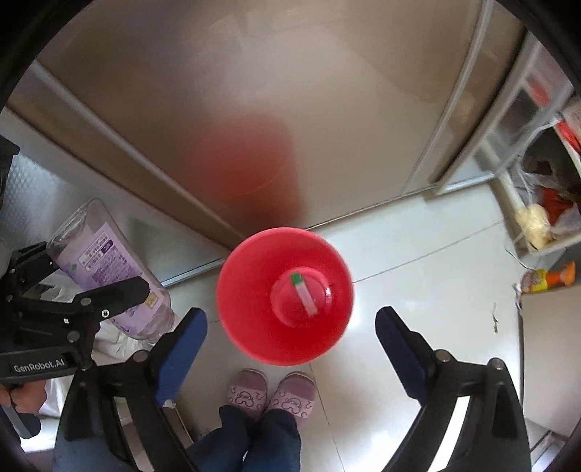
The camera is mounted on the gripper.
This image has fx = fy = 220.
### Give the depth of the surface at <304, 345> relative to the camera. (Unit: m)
Roughly 0.370 meters

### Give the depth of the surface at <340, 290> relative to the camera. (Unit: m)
Roughly 0.374 meters

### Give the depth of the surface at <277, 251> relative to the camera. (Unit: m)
Roughly 0.414 meters

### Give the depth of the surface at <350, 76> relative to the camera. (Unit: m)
Roughly 0.157 meters

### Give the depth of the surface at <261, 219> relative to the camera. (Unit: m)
Roughly 0.412 meters

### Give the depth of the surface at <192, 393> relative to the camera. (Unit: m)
Roughly 0.507 meters

